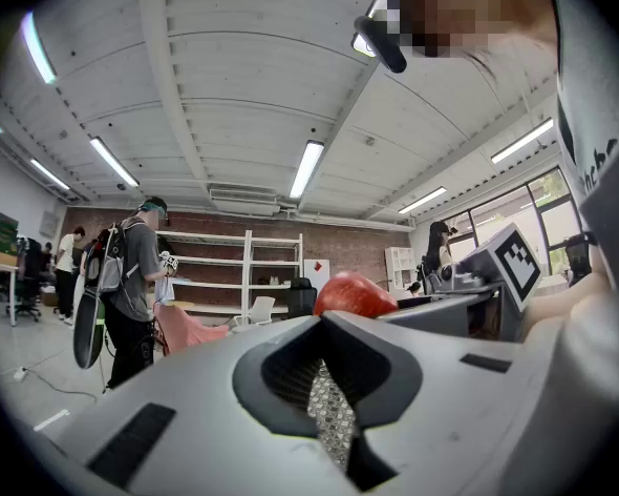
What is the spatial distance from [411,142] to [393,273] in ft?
10.142

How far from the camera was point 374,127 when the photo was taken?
151.0 cm

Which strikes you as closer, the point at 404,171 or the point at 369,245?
the point at 404,171

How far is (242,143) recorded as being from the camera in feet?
5.643

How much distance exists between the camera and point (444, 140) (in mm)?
1489

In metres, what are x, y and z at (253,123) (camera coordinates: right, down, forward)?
(-0.651, -1.418, 1.441)

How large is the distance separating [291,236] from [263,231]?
61.3cm

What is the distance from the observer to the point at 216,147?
1.723m

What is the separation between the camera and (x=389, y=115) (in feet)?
4.289

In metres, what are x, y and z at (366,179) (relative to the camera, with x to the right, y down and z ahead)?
(1.031, -1.229, 2.578)

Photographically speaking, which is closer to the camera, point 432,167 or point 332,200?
point 432,167

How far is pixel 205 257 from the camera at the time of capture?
9.216ft

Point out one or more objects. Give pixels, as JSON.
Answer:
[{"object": "apple", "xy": [354, 294]}]

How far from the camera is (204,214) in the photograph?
9.781 ft

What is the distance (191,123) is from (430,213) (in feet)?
17.824

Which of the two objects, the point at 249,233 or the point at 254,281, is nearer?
the point at 249,233

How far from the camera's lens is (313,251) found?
3.570m

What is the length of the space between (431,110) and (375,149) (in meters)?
0.901
